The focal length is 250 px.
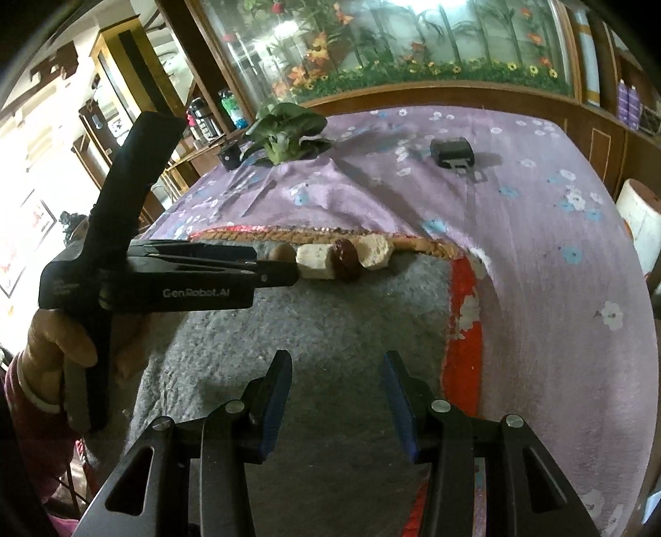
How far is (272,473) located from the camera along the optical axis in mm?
117

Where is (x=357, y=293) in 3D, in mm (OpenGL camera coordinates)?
(17, 0, -177)

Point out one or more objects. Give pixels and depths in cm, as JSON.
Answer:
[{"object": "brown fruit", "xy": [283, 250], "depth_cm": 20.0}, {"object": "date", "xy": [346, 260], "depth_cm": 17.5}]

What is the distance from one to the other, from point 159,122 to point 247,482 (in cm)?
20.1

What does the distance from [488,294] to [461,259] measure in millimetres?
30

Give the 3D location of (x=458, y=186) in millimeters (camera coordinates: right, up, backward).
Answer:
(131, 112, -225)

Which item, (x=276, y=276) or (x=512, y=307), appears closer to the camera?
(x=512, y=307)

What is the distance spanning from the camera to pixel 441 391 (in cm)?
11.7

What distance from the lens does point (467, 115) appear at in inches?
13.75

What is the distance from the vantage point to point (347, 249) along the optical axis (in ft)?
0.57

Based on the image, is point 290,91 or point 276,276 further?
point 290,91

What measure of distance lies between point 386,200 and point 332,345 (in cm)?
16.3

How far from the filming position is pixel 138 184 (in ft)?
0.28

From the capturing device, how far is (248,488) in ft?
0.37

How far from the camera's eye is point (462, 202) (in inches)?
8.20

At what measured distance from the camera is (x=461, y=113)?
0.36m

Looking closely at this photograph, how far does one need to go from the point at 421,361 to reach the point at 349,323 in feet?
0.18

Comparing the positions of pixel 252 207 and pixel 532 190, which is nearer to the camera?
pixel 532 190
